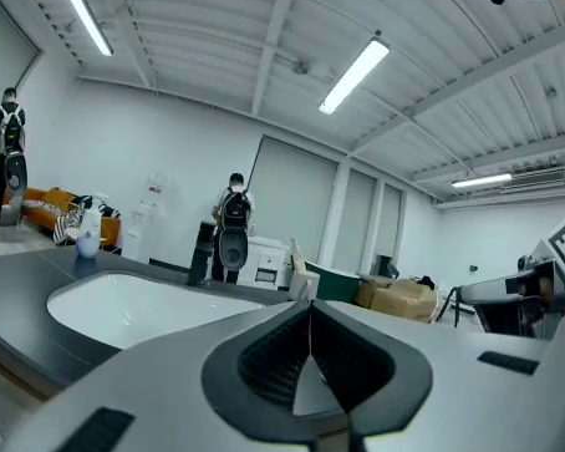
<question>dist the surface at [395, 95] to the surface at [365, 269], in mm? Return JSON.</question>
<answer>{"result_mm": 3160}</answer>
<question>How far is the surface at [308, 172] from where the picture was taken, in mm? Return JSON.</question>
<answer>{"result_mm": 3428}</answer>
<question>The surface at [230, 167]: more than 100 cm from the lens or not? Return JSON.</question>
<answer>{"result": true}</answer>
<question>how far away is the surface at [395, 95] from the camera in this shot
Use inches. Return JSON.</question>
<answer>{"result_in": 71.3}</answer>
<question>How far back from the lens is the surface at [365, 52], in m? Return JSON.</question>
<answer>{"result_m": 1.136}</answer>
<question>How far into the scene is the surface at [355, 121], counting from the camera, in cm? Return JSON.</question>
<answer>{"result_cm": 262.0}</answer>
